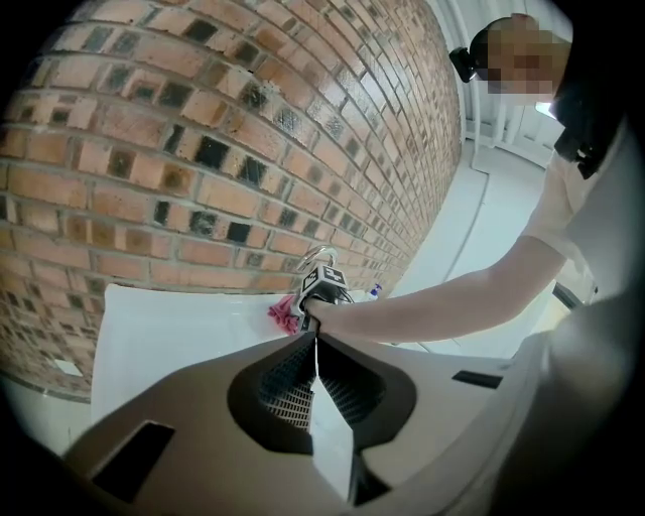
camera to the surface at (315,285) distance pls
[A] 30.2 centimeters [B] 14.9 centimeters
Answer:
A
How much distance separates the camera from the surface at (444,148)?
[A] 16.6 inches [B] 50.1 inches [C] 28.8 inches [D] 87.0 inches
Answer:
C
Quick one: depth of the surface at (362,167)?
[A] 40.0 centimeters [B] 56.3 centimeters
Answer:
A
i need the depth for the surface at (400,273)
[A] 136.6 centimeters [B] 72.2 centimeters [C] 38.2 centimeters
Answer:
A
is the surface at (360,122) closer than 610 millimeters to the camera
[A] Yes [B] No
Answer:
A
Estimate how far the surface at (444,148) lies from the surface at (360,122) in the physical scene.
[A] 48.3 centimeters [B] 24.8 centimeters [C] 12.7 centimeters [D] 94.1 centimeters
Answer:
D
